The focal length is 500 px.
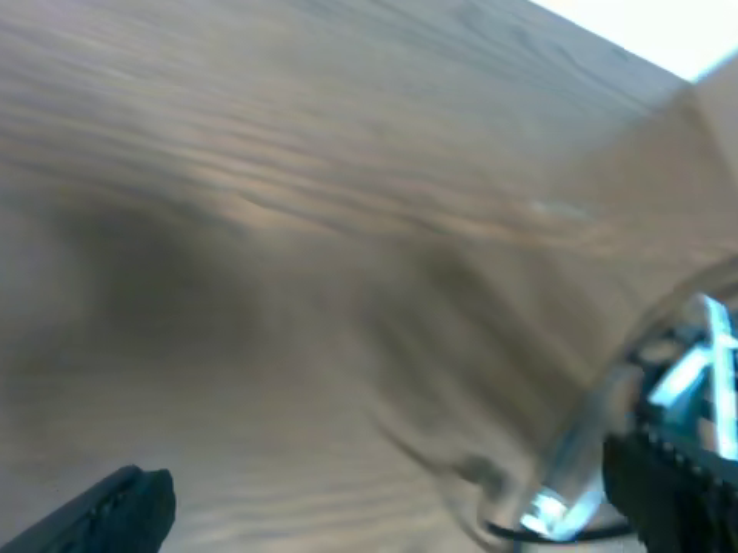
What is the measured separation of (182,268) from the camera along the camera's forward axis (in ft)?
0.818

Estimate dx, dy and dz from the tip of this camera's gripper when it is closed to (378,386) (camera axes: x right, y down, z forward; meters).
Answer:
(0.004, 0.030, 0.196)

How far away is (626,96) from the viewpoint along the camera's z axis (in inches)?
24.94

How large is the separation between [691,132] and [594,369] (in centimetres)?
53.5

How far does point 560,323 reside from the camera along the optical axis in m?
0.403

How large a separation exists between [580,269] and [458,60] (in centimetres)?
21.6

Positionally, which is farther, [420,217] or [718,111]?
[718,111]

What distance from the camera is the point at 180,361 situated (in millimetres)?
235

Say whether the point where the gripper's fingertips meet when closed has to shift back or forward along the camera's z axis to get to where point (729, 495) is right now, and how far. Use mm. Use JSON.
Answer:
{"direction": "back", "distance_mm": 37}

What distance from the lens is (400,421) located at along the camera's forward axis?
0.958 feet

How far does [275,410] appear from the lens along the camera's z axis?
0.828 ft

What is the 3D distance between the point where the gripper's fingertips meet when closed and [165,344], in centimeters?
17.0

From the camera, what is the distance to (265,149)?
29.7 centimetres

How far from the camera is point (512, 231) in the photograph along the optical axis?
407 mm

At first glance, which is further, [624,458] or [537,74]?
[537,74]

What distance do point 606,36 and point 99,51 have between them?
2.066 ft

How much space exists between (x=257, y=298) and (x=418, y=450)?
0.130 m

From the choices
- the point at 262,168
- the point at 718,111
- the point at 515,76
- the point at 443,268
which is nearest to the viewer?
the point at 262,168

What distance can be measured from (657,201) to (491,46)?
0.929 feet

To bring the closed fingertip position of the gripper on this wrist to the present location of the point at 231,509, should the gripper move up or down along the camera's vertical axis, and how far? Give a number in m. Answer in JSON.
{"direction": "down", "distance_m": 0.072}

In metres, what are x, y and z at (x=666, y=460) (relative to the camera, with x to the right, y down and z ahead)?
(0.044, 0.027, 0.071)

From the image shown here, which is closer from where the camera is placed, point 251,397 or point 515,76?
point 251,397

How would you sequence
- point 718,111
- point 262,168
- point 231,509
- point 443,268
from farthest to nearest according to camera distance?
point 718,111
point 443,268
point 262,168
point 231,509

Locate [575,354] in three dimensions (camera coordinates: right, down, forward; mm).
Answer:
(169, 63, 400)

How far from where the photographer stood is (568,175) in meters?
0.487

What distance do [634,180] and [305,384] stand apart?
48.6 centimetres

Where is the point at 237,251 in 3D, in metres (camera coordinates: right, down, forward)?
(-0.070, -0.013, 0.269)
